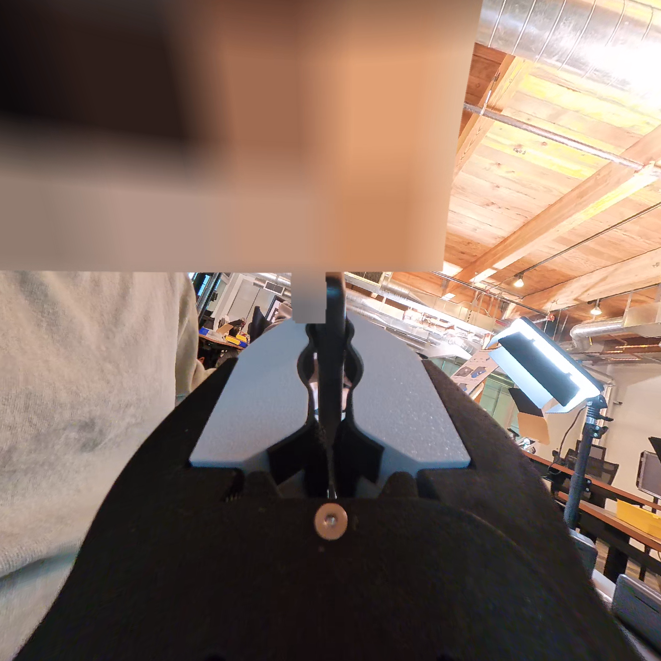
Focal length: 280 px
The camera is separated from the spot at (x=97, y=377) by 0.194 m.
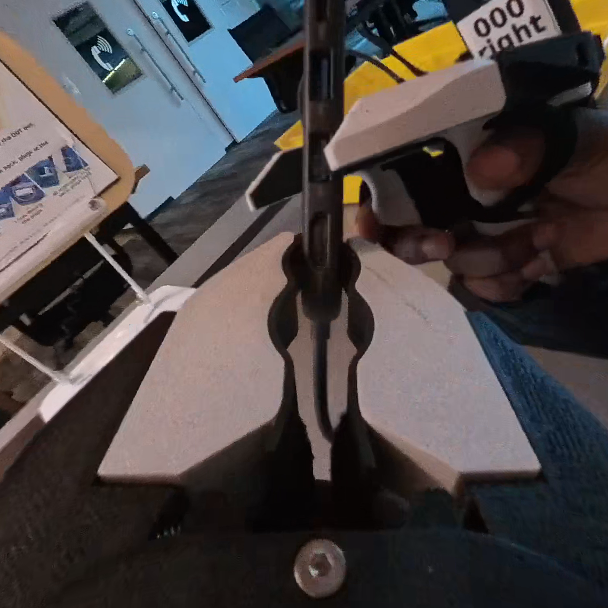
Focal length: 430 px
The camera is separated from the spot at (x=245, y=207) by 0.743 m.
